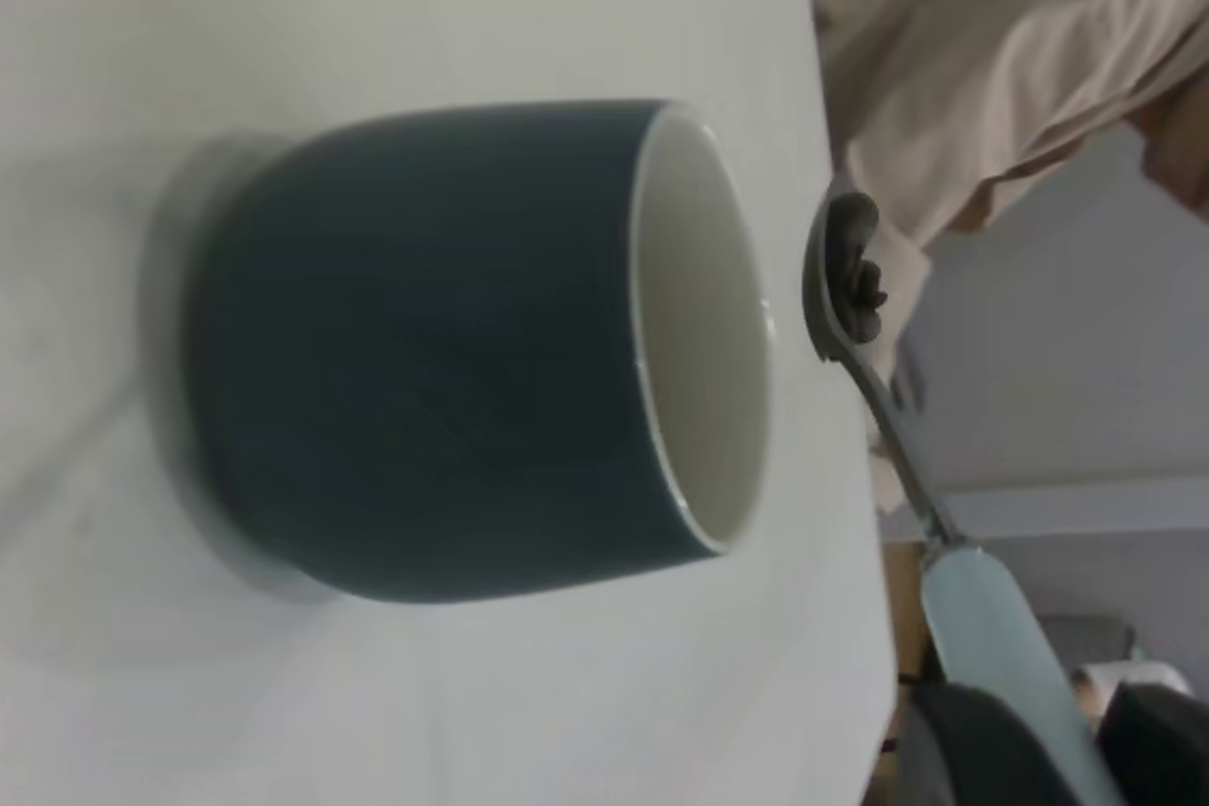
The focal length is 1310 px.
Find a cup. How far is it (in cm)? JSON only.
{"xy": [472, 329], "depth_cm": 21.1}
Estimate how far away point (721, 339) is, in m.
0.262
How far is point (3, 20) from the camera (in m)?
0.211
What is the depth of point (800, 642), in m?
0.623
